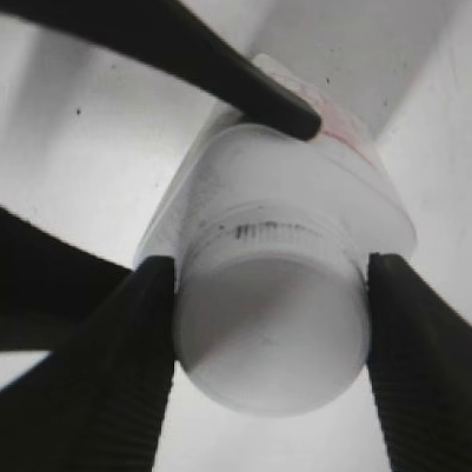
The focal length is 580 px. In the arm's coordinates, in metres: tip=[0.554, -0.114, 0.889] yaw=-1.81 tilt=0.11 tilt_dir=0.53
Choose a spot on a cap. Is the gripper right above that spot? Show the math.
Cap: pixel (271, 330)
Where the gripper would land: (273, 299)
Gap right in the image ≈ 0.000 m
Gap up in the image ≈ 0.002 m
Image right, in the arm's axes = (cos(yaw), sin(yaw)) = (cos(-1.81), sin(-1.81)) = (-0.237, -0.972)
Image up, in the arm's axes = (-sin(yaw), cos(yaw)) = (0.972, -0.237)
Move = gap right × image right + gap up × image up = 0.000 × (-0.237, -0.972) + 0.002 × (0.972, -0.237) = (0.002, 0.000) m
Target = tip + move = (0.554, -0.114) + (0.002, 0.000) = (0.556, -0.114) m
Length of the move = √(0.002² + 0.000²) = 0.002 m
Lined up (within 0.02 m)? 0.002 < 0.02, so yes
